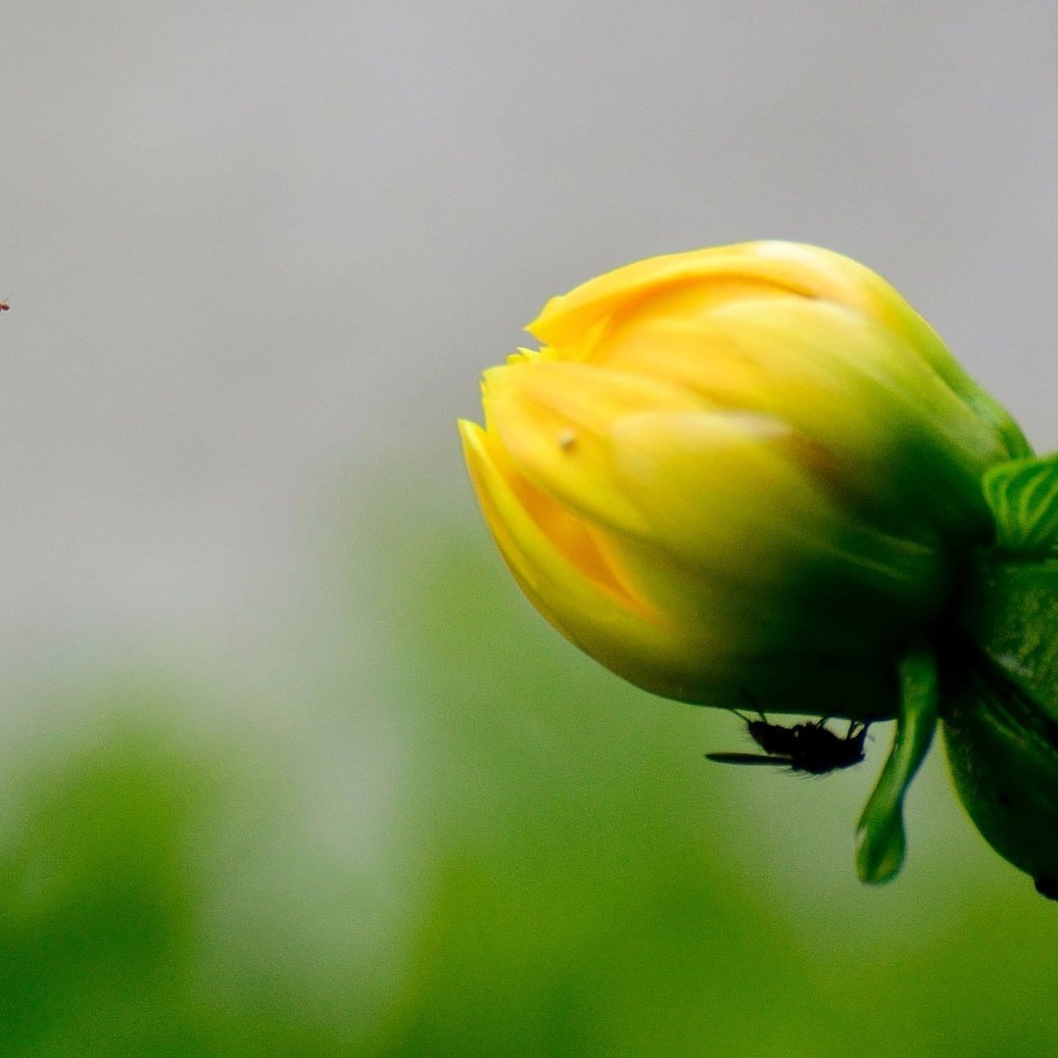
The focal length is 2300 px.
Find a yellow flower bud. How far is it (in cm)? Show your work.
Pixel: (740, 475)
Opposite edges: (460, 423), (986, 527)
Apparent size = √((986 - 460)² + (527 - 423)²) = 536 px
Actual size ≈ 2.4 cm
Depth = focal length · actual size / apparent size = 2300 · 2.4 / 536 = 10.3 cm
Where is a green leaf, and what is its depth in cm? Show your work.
Pixel: (897, 773)
Opposite edges: (872, 883), (929, 650)
Apparent size = √((929 - 872)² + (883 - 650)²) = 240 px
Actual size ≈ 1.0 cm
Depth = focal length · actual size / apparent size = 2300 · 1.0 / 240 = 9.6 cm
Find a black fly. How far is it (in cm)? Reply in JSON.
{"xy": [801, 745], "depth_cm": 11.5}
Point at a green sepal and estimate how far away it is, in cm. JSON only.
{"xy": [1022, 785], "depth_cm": 10.3}
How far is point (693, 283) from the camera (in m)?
0.10
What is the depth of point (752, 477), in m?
0.10
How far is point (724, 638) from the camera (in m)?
0.10
